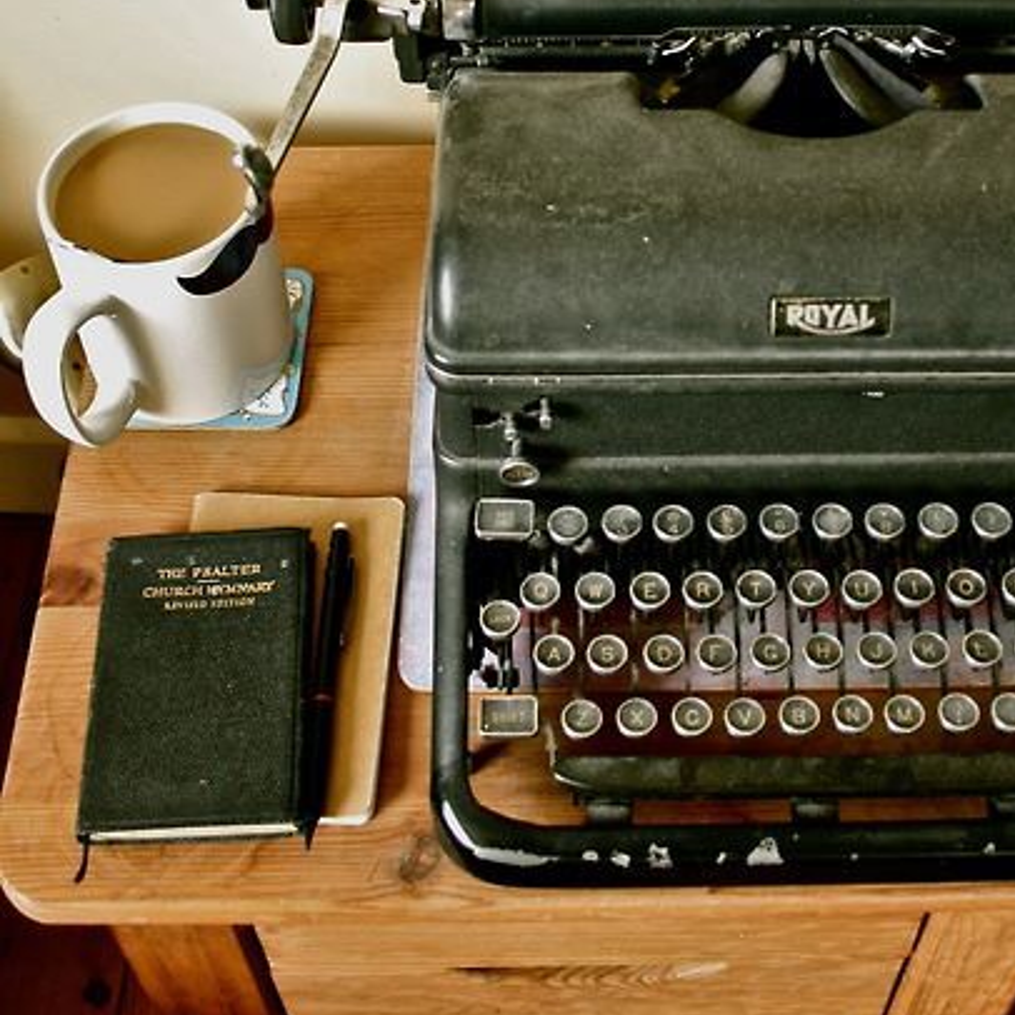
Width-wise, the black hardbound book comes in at 0.079 metres.
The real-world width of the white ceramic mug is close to 0.090 metres.
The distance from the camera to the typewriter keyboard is 0.970 metres.
